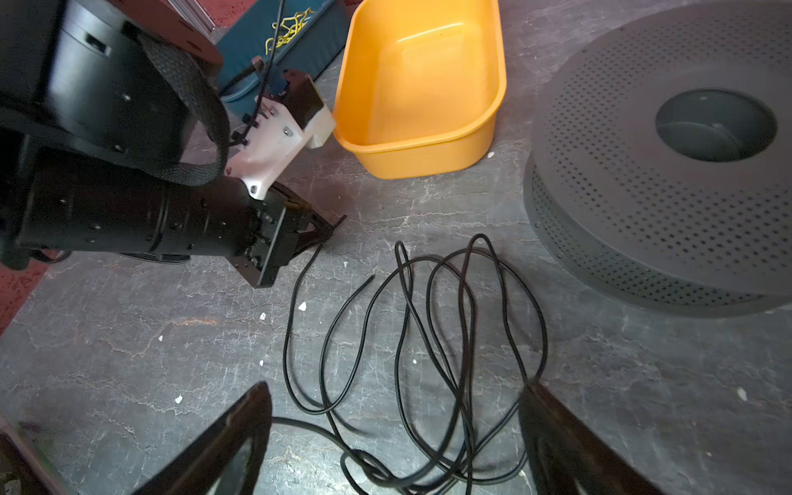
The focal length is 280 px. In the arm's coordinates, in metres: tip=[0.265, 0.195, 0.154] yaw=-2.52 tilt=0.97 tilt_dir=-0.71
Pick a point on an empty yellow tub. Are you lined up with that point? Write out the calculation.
Empty yellow tub: pixel (420, 86)
Where the gripper would land, going straight down: (450, 393)
Gap right in the image ≈ -0.002 m
Gap up in the image ≈ 0.320 m
Image right, in the arm's axes = (cos(yaw), sin(yaw)) = (cos(-2.52), sin(-2.52)) = (-0.813, -0.582)
Image up, in the arm's axes = (-sin(yaw), cos(yaw)) = (0.582, -0.813)
Move = gap right · image right + gap up · image up = -0.002 · (-0.813, -0.582) + 0.320 · (0.582, -0.813) = (0.188, -0.259) m
New position = tip + move = (0.265, 0.195) + (0.188, -0.259) = (0.453, -0.064) m
Length of the move = √(0.188² + (-0.259)²) = 0.320 m
Lined up (within 0.02 m)? 0.320 ≥ 0.02, so no
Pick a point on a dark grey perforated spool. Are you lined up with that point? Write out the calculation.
Dark grey perforated spool: pixel (642, 171)
Where the gripper would land, going straight down: (450, 393)
Gap right in the image ≈ 0.139 m
Gap up in the image ≈ 0.113 m
Image right, in the arm's axes = (cos(yaw), sin(yaw)) = (cos(-2.52), sin(-2.52)) = (-0.813, -0.582)
Image up, in the arm's axes = (-sin(yaw), cos(yaw)) = (0.582, -0.813)
Move = gap right · image right + gap up · image up = 0.139 · (-0.813, -0.582) + 0.113 · (0.582, -0.813) = (-0.047, -0.173) m
New position = tip + move = (0.265, 0.195) + (-0.047, -0.173) = (0.218, 0.022) m
Length of the move = √((-0.047)² + (-0.173)²) = 0.179 m
Lined up (within 0.02 m)? 0.179 ≥ 0.02, so no
